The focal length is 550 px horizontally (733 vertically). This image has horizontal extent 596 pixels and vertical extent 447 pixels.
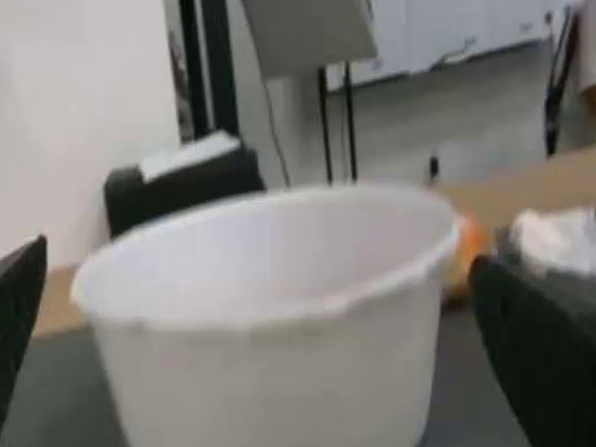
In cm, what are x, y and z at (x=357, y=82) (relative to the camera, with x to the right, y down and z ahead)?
(28.9, -54.2, 296.8)

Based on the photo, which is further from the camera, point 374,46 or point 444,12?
point 444,12

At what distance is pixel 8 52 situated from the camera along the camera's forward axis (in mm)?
713

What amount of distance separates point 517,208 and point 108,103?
536mm

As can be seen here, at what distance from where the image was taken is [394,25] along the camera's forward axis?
2993 mm

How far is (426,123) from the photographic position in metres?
3.262

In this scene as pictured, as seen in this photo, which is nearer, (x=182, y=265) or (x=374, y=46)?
(x=182, y=265)

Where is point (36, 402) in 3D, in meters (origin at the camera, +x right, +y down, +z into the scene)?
(-0.207, 0.106, 0.405)

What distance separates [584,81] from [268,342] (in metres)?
2.090

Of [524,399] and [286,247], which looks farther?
[286,247]

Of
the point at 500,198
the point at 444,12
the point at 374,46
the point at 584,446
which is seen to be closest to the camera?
the point at 584,446

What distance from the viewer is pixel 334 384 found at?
0.816 feet

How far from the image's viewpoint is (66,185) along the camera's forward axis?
2.464 ft

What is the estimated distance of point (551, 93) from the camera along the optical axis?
2279 millimetres

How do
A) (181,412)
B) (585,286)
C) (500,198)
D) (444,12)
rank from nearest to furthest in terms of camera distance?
(181,412)
(585,286)
(500,198)
(444,12)

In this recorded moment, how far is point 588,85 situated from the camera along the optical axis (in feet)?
6.650

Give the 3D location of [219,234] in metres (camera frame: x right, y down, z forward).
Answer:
(-0.062, 0.006, 0.425)

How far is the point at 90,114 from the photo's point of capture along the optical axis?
2.462 ft

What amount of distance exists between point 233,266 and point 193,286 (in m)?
0.034

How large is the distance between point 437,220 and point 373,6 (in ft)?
9.042

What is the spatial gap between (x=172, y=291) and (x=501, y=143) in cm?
328.0

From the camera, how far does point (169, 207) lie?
665mm

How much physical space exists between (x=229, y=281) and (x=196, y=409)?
0.183m
